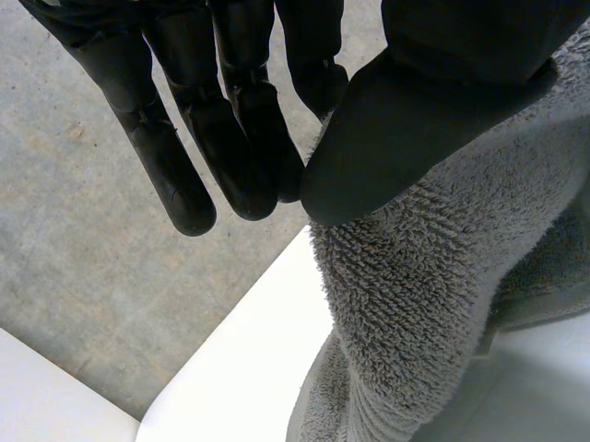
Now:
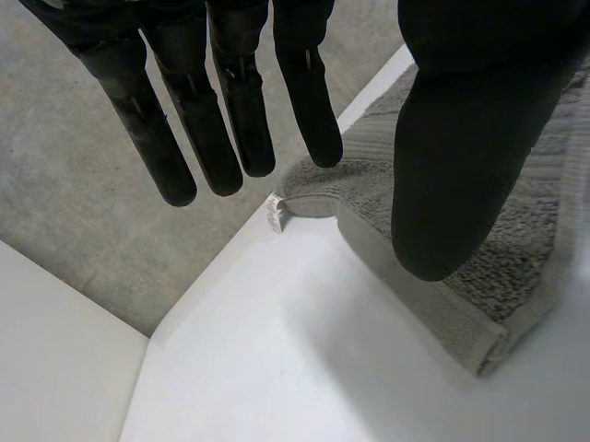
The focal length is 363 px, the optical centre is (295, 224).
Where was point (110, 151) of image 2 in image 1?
[111, 242]
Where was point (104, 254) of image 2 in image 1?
[100, 338]
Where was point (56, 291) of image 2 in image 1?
[52, 378]
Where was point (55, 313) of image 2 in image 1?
[50, 404]
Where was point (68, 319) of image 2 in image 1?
[62, 410]
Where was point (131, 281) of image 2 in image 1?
[125, 363]
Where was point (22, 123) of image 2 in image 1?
[33, 219]
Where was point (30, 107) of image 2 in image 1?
[42, 204]
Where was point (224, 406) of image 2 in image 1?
out of view
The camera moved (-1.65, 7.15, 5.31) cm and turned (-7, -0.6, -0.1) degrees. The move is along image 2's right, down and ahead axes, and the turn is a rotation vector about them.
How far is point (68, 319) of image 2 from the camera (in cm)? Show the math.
In image 1: (62, 410)
Lens distortion: small
With the camera's turn undone = (62, 410) rotated by (7, 0.6, 0.1) degrees = (79, 356)
Parallax in y = 356 − 319 = 37 px
Pixels from centre = 356 − 224 = 132 px
Depth = (focal length × move down − pixels from centre × move ahead) ÷ parallax = (363 × 7.15 − 132 × 5.31) ÷ 37 = (2595.45 − 700.92) ÷ 37 = 1894.53 ÷ 37 = 51.2 cm
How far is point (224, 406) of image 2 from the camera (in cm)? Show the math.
In image 1: out of view, so can't triangulate
Depth by eye ≈ 25.5 cm
